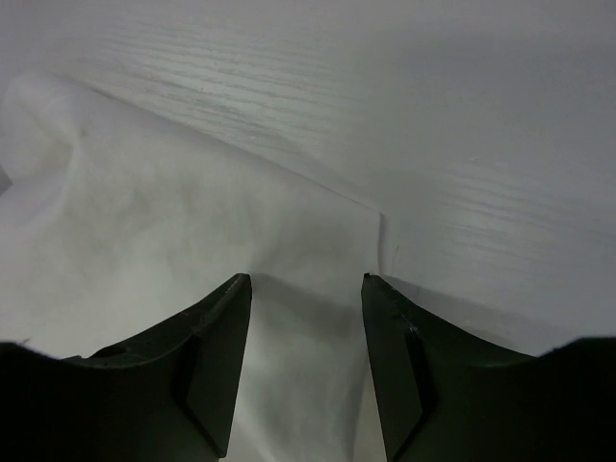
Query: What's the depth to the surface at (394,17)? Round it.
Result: Roughly 0.14 metres
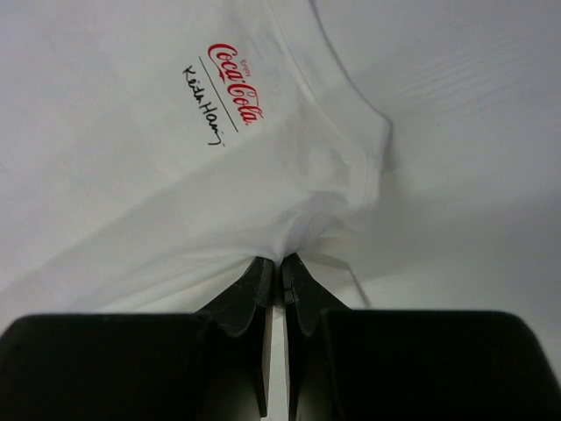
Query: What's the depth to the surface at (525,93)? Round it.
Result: Roughly 0.20 metres
